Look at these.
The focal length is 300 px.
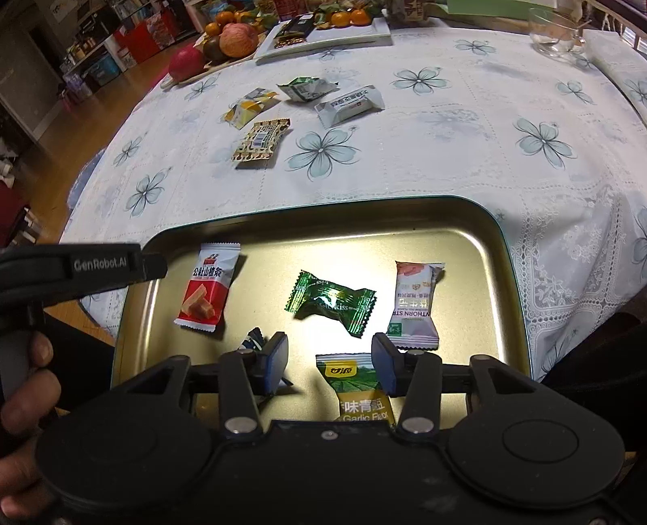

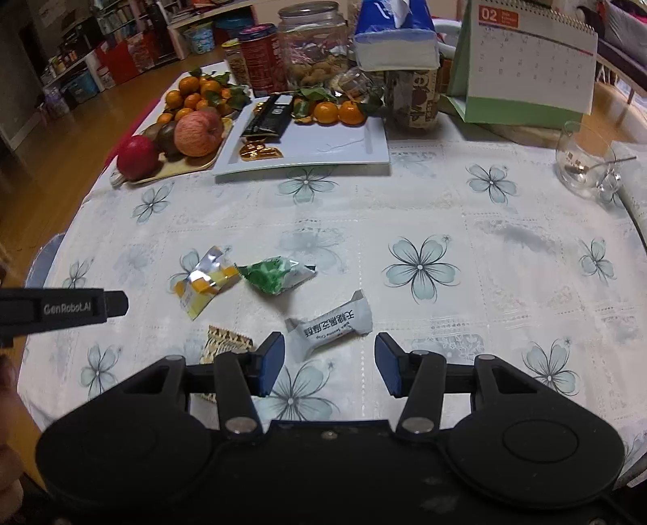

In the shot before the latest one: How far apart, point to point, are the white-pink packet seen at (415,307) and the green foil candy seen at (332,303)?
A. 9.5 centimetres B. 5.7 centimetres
B

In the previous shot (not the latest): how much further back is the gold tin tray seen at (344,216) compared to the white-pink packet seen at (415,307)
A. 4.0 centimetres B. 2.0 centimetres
A

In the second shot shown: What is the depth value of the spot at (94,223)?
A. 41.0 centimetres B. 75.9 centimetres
A

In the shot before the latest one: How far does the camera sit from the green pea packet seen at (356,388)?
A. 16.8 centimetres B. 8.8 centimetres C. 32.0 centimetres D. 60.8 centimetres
A

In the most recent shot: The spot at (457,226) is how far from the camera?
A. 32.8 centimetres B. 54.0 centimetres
A

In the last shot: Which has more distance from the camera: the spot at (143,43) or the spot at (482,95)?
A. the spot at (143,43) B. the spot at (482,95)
A

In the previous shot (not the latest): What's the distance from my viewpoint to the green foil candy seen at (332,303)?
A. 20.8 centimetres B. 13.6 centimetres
A

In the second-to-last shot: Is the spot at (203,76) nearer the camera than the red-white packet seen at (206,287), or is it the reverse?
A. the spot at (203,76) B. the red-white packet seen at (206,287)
B

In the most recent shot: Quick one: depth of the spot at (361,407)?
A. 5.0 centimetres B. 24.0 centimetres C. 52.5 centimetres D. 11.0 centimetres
B

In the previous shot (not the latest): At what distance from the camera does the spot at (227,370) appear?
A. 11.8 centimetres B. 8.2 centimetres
B

